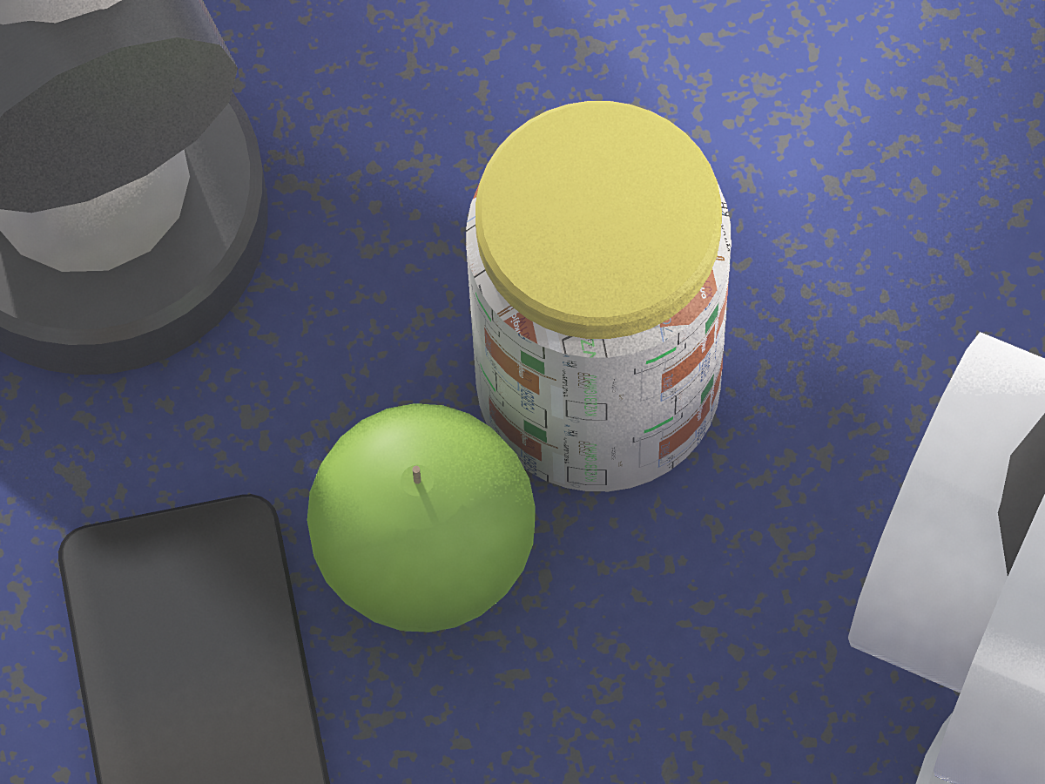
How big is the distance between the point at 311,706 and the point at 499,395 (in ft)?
0.40

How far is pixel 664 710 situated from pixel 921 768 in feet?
0.31

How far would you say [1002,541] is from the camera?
4.244 feet

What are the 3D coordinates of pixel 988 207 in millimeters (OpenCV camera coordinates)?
(165, -65, 1494)

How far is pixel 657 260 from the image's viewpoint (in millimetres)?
1329

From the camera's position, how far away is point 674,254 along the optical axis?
1329mm

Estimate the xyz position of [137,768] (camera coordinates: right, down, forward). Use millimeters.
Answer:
(-129, 126, 1412)

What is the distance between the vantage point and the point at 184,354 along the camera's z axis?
58.18 inches

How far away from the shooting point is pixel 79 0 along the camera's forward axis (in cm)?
127.9

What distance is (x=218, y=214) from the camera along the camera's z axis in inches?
57.45

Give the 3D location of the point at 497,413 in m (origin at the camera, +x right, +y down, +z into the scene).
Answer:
(-0.008, 0.007, 1.429)

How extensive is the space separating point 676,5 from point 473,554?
25.0 cm

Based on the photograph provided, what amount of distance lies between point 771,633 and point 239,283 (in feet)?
0.73

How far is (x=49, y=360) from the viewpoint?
1463 mm

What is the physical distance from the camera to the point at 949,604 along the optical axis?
1304 mm

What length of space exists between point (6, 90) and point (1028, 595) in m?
0.35

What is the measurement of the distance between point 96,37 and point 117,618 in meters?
0.24

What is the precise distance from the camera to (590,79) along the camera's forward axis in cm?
151.5

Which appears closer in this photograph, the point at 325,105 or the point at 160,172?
the point at 160,172
